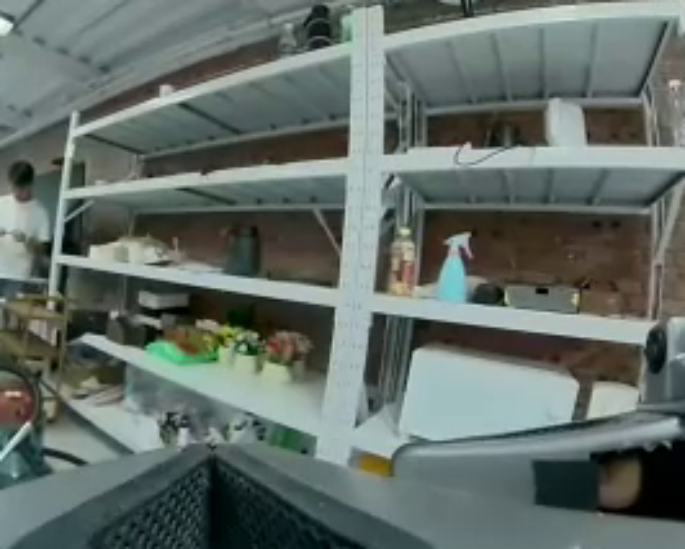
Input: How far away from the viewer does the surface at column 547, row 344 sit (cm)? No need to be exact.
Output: 159 cm.
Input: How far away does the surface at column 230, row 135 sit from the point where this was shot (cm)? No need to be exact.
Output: 214 cm.
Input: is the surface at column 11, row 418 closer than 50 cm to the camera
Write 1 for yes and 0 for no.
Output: 0
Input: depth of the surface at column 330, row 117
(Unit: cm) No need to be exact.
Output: 191 cm.
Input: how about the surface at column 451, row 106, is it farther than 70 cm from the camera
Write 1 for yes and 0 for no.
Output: 1
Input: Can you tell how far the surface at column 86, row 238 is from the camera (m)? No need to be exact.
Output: 2.81 m.
